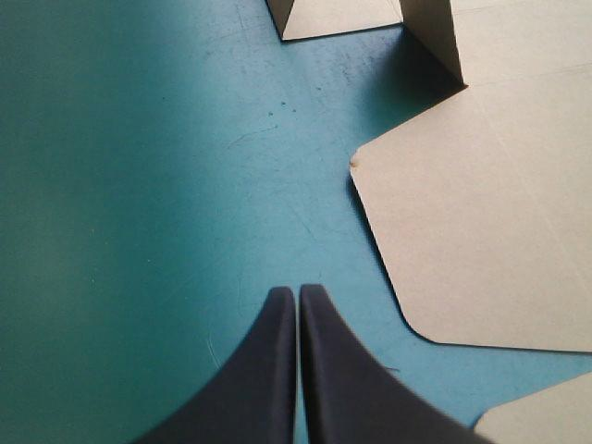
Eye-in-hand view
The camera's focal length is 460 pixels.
To line up with the teal-green cover at <139, 185>, the gripper must shift left.
Along the gripper's pointing direction, the teal-green cover at <139, 185> lies ahead of the fingertips by 6.8 in.
